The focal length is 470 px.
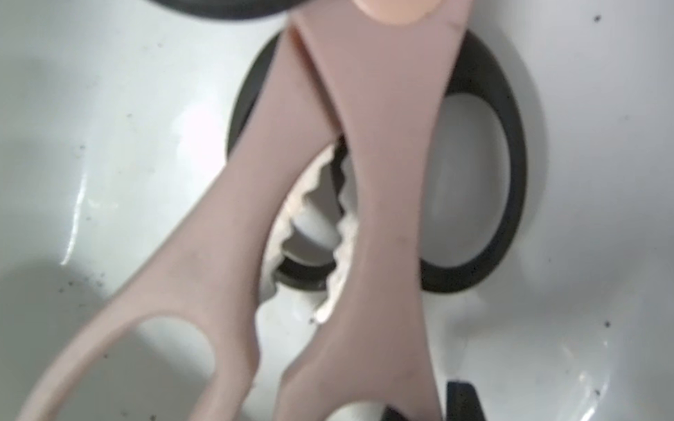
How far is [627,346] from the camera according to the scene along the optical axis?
0.108m

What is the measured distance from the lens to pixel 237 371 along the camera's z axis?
8.0 centimetres

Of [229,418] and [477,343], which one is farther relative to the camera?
[477,343]

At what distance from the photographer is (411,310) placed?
74mm

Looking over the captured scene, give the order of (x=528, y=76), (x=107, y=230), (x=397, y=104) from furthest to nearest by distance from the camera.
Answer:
(x=107, y=230) > (x=528, y=76) > (x=397, y=104)

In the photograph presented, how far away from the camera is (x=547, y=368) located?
0.372 feet

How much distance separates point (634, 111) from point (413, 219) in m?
0.057

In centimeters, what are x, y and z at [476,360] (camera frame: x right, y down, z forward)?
(3.5, 3.4, 11.5)

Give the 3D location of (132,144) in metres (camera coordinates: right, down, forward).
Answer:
(-0.041, -0.013, 0.101)

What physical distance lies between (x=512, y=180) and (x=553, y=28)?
30 mm

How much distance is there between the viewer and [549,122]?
3.59 inches

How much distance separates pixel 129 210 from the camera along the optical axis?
0.107m

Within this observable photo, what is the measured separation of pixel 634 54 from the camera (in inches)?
3.26

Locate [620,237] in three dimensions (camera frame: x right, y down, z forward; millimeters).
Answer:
(65, 6, 99)

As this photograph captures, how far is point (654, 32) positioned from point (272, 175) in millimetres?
77

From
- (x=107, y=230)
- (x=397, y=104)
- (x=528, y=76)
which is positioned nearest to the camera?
(x=397, y=104)

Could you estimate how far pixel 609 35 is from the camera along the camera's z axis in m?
0.082

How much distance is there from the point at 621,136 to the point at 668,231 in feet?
0.084

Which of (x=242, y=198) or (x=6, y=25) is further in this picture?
(x=6, y=25)

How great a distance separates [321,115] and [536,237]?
0.062 m

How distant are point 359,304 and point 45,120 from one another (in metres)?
0.073

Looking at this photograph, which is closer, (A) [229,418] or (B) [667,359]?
(A) [229,418]

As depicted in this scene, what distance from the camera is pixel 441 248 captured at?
4.18 inches
